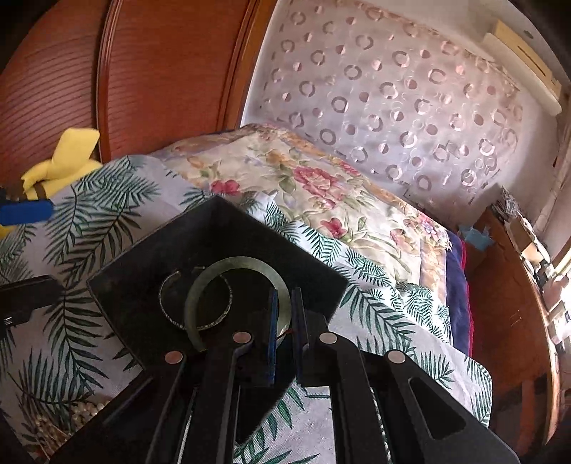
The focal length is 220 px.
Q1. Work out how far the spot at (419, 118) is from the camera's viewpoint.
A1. 129.1 cm

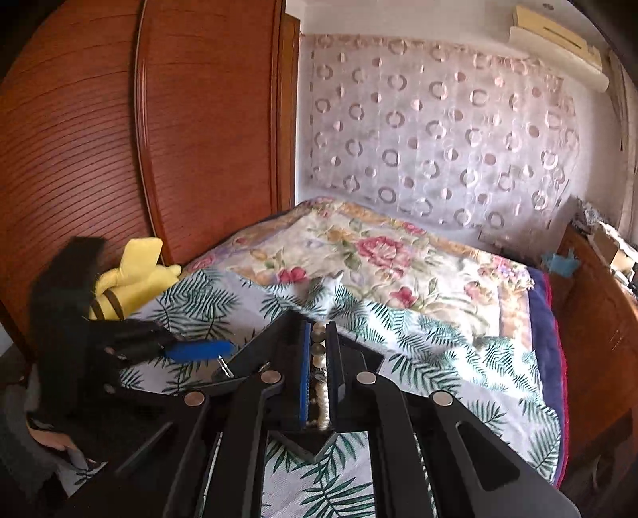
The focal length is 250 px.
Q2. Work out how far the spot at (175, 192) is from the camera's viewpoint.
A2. 78.4 cm

